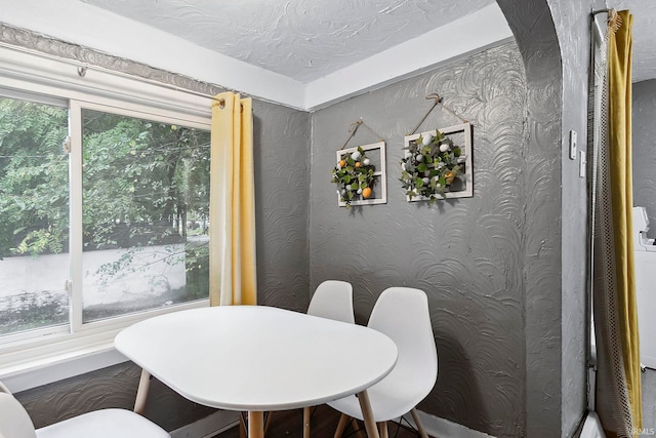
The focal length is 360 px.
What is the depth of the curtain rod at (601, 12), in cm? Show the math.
Edges: (592, 12), (614, 11)
True size ≈ 10.0 cm
Apparent size = sqrt((614 - 592)^2 + (12 - 11)^2) = 22 px
Distance = focal length * true size / apparent size = 360 * 10.0 / 22 = 163.6 cm
